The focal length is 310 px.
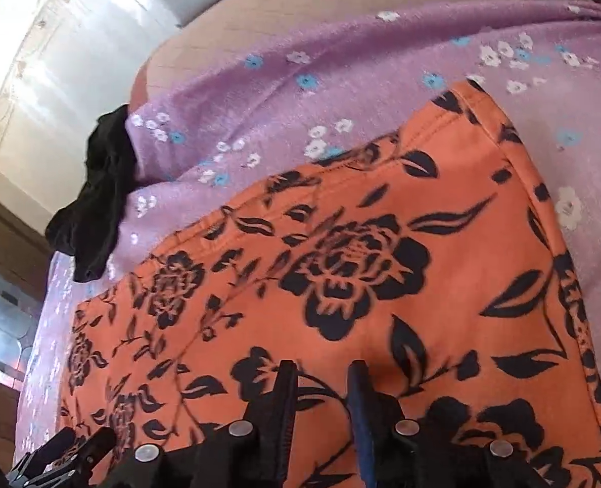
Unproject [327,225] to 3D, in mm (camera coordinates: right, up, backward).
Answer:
(17, 12, -195)

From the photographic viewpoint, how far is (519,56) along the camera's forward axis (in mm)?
227

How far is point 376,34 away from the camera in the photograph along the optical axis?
28.5cm

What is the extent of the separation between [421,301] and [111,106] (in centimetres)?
185.6

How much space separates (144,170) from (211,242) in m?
0.331

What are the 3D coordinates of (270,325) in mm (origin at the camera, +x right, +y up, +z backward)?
(-16, -43, -162)

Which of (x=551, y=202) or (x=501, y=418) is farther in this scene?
(x=551, y=202)

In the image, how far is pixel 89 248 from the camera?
0.462 m

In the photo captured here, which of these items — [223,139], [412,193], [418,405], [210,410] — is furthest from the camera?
[223,139]

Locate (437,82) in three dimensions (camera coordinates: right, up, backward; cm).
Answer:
(13.3, 16.8, -26.2)

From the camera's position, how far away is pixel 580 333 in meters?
0.084

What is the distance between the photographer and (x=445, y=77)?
26.0 centimetres

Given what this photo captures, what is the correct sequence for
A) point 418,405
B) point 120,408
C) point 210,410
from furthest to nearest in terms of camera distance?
point 120,408, point 210,410, point 418,405

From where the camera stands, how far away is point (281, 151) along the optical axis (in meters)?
0.322

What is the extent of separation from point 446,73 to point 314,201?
208 mm

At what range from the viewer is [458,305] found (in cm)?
11.7

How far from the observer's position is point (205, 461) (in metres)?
0.056

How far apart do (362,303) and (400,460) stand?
0.272ft

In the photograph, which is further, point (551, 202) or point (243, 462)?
point (551, 202)

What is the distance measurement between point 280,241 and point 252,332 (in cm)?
7.0

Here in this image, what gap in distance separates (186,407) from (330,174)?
0.184 meters

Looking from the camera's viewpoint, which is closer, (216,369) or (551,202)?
(551,202)

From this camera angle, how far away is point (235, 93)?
38.0 cm
